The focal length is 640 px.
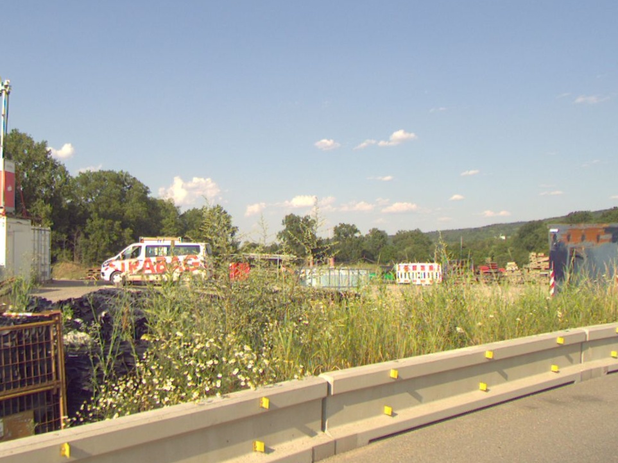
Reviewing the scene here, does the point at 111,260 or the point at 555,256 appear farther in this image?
the point at 111,260

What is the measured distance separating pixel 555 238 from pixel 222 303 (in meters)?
15.7

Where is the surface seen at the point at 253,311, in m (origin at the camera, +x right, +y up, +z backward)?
(-0.48, -0.63, -5.26)

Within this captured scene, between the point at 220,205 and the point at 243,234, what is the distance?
0.35 m

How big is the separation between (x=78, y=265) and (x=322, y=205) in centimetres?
3667

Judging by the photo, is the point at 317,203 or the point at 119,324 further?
the point at 119,324

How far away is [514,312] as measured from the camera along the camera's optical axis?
26.8 feet

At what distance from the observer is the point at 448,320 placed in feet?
22.8

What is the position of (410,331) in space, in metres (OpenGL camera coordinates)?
(1.05, -1.04, -7.23)

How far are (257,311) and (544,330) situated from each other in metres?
3.35

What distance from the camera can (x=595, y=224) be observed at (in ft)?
58.8

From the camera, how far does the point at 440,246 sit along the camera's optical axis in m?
8.04

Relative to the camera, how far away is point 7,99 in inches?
981

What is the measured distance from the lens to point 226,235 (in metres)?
5.53

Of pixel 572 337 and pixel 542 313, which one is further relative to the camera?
pixel 542 313

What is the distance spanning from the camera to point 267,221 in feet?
19.2

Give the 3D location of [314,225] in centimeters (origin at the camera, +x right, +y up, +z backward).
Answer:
(2, 5, -506)

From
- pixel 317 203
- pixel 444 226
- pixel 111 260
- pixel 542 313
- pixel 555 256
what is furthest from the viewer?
pixel 111 260

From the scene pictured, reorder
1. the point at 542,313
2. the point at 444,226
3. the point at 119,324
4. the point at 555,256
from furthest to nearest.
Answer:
the point at 555,256 > the point at 444,226 > the point at 542,313 > the point at 119,324

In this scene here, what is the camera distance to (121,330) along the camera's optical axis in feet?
21.7

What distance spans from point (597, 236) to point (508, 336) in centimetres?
1191

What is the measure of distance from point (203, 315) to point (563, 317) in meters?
4.32

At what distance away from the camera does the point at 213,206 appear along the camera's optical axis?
5.16 m
